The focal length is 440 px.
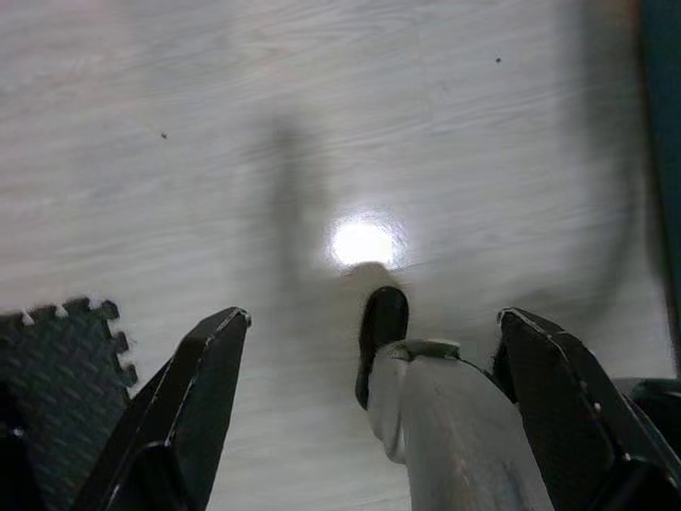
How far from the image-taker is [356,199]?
2.086 ft

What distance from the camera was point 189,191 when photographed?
633 mm

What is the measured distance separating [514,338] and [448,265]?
557mm

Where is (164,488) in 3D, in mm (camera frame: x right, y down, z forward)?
(-29, 37, 68)

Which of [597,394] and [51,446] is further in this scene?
[51,446]

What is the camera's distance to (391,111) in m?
0.619

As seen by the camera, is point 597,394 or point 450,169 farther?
point 450,169

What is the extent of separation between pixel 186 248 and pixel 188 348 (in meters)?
0.595

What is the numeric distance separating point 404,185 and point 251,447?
1.534 ft

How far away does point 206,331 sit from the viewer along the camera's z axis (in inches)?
3.56

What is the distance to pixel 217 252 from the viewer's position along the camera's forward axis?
643 mm

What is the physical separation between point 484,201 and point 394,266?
164 millimetres

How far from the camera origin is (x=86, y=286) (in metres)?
0.644

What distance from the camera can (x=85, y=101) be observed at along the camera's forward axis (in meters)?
0.625

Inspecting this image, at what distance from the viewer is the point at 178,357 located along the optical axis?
82 millimetres

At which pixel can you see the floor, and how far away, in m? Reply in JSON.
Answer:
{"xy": [362, 242], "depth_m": 0.644}

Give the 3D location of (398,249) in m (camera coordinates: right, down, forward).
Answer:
(0.081, -0.006, 0.645)
